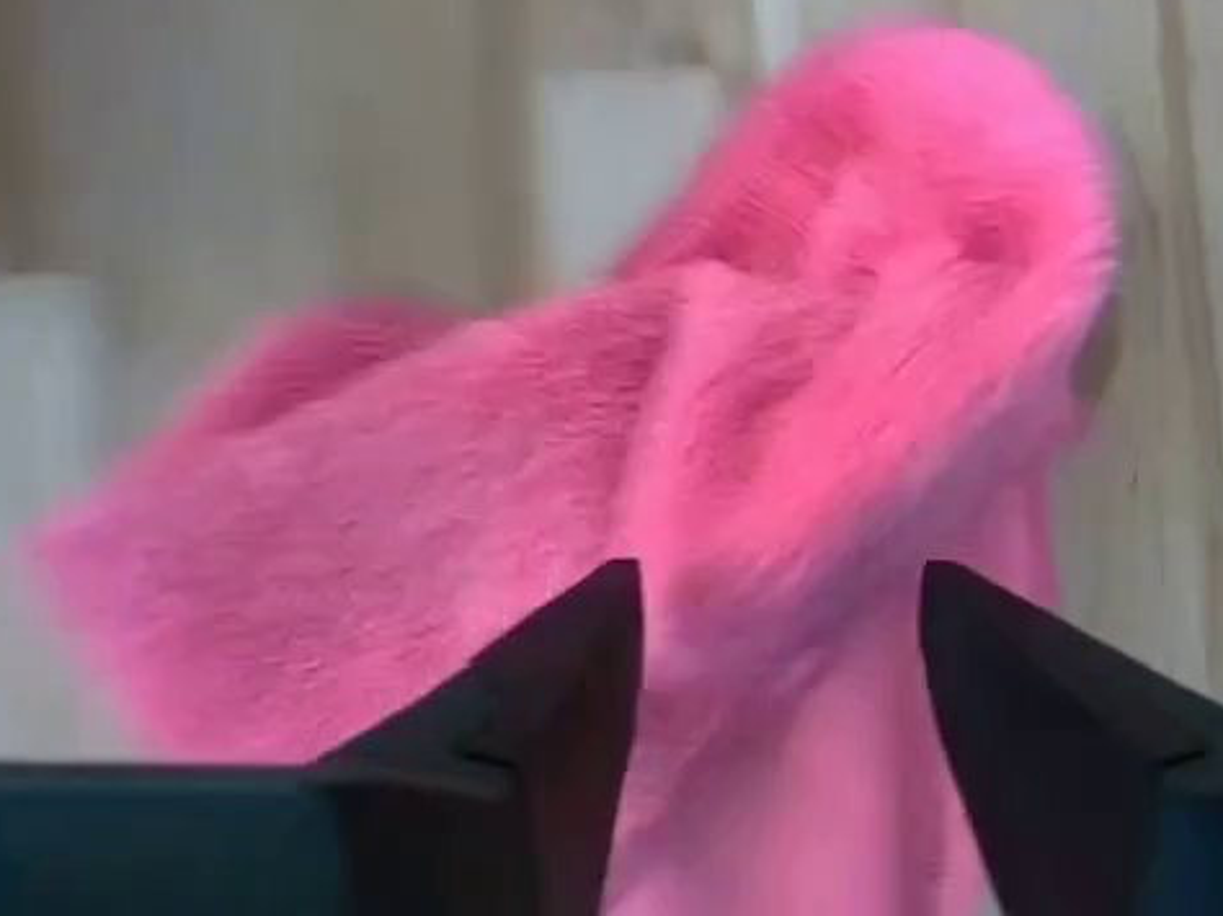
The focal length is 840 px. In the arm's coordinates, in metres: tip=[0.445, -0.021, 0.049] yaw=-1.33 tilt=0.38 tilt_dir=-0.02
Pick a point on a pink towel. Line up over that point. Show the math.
Pink towel: at (775, 416)
Where the gripper would land: (765, 583)
Offset right in the picture ≈ 0.004 m
Offset up in the picture ≈ 0.027 m
Picture right, in the arm's axes = (cos(yaw), sin(yaw)) = (cos(-1.33), sin(-1.33)) = (0.238, -0.971)
Picture up, in the arm's axes = (-sin(yaw), cos(yaw)) = (0.971, 0.238)
Move = offset right × picture right + offset up × picture up = 0.004 × (0.238, -0.971) + 0.027 × (0.971, 0.238) = (0.027, 0.003) m
Target = tip + move = (0.445, -0.021) + (0.027, 0.003) = (0.472, -0.018) m
Distance to move = √(0.027² + 0.003²) = 0.027 m
Lined up before moving (within 0.02 m)? 0.027 ≥ 0.02, so no
